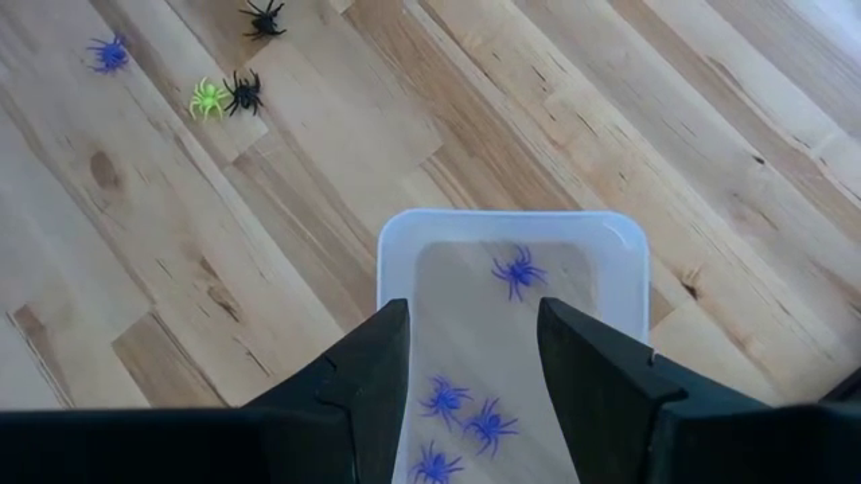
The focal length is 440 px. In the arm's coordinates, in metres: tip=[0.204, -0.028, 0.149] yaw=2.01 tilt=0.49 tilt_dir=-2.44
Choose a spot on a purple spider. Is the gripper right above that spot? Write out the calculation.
Purple spider: pixel (518, 273)
Where the gripper would land: (494, 301)
Error right in the picture ≈ 0.016 m
Error up in the picture ≈ 0.017 m
Picture right, in the arm's axes = (cos(yaw), sin(yaw)) = (cos(2.01), sin(2.01)) = (-0.425, 0.905)
Picture up, in the arm's axes = (-sin(yaw), cos(yaw)) = (-0.905, -0.425)
Move = error right × picture right + error up × picture up = 0.016 × (-0.425, 0.905) + 0.017 × (-0.905, -0.425) = (-0.022, 0.007) m
Goal = tip + move = (0.204, -0.028) + (-0.022, 0.007) = (0.182, -0.021) m
Distance to move = √((-0.022)² + 0.007²) = 0.023 m
Lined up (within 0.02 m)? 0.023 ≥ 0.02, so no
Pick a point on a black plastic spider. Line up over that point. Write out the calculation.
Black plastic spider: pixel (264, 24)
Where the gripper would land: (494, 301)
Error right in the picture ≈ -0.156 m
Error up in the picture ≈ 0.192 m
Picture right, in the arm's axes = (cos(yaw), sin(yaw)) = (cos(2.01), sin(2.01)) = (-0.425, 0.905)
Picture up, in the arm's axes = (-sin(yaw), cos(yaw)) = (-0.905, -0.425)
Move = error right × picture right + error up × picture up = -0.156 × (-0.425, 0.905) + 0.192 × (-0.905, -0.425) = (-0.107, -0.223) m
Goal = tip + move = (0.204, -0.028) + (-0.107, -0.223) = (0.097, -0.251) m
Distance to move = √((-0.107)² + (-0.223)²) = 0.247 m
Lined up before moving (within 0.02 m)? 0.247 ≥ 0.02, so no
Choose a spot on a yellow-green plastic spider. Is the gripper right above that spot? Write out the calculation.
Yellow-green plastic spider: pixel (207, 96)
Where the gripper would land: (494, 301)
Error right in the picture ≈ -0.195 m
Error up in the picture ≈ 0.142 m
Picture right, in the arm's axes = (cos(yaw), sin(yaw)) = (cos(2.01), sin(2.01)) = (-0.425, 0.905)
Picture up, in the arm's axes = (-sin(yaw), cos(yaw)) = (-0.905, -0.425)
Move = error right × picture right + error up × picture up = -0.195 × (-0.425, 0.905) + 0.142 × (-0.905, -0.425) = (-0.046, -0.237) m
Goal = tip + move = (0.204, -0.028) + (-0.046, -0.237) = (0.158, -0.265) m
Distance to move = √((-0.046)² + (-0.237)²) = 0.241 m
Lined up (within 0.02 m)? 0.241 ≥ 0.02, so no
